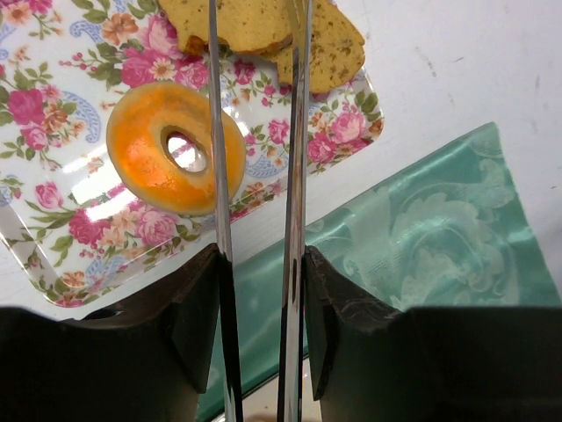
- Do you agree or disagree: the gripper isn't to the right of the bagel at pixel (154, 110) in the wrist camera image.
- Disagree.
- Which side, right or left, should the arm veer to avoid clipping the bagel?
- Right.
